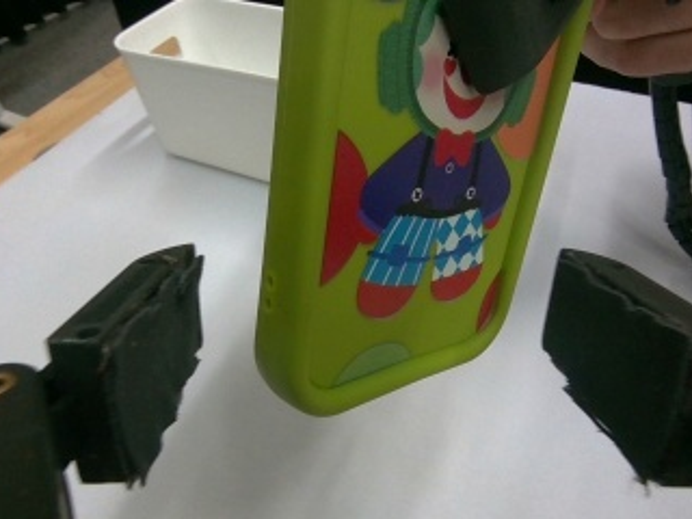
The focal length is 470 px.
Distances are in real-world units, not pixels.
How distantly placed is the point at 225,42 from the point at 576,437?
0.372m

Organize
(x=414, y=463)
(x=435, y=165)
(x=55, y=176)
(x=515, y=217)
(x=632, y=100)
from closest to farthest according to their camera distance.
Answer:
(x=435, y=165), (x=515, y=217), (x=414, y=463), (x=55, y=176), (x=632, y=100)

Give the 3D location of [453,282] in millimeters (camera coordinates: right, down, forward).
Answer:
(27, 6, 118)

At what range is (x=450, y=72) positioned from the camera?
0.091 meters

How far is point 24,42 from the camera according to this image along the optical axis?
2005 millimetres

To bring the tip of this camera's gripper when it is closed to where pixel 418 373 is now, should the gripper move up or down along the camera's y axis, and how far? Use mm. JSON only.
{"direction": "down", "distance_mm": 21}

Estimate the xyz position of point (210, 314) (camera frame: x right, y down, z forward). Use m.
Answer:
(-0.082, 0.034, 0.284)

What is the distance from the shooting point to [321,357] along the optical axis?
0.319 feet

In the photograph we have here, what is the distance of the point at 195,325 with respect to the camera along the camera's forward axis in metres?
0.095

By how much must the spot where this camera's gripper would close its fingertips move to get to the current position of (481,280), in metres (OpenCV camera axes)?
(0.030, -0.002, 0.012)

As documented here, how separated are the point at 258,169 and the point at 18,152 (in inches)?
10.33

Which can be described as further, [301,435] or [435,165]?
[301,435]

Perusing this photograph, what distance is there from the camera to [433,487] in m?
0.219

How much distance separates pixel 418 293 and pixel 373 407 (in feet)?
0.496

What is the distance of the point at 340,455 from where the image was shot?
0.229m

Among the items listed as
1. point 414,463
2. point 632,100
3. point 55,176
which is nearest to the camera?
point 414,463

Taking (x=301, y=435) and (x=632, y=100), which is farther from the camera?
(x=632, y=100)

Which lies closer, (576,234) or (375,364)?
(375,364)

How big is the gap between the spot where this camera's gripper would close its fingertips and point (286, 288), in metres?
0.031

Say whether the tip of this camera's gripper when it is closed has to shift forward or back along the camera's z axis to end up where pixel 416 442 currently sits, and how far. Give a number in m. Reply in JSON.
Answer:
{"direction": "forward", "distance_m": 0.119}

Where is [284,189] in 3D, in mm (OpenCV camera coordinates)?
(-11, -12, 82)

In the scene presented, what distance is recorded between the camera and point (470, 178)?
0.106m

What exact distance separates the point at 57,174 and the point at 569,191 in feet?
1.322

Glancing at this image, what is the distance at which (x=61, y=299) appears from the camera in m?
0.293

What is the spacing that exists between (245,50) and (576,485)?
0.372 metres

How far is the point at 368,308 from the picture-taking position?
101 mm

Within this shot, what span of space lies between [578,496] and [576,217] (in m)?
0.188
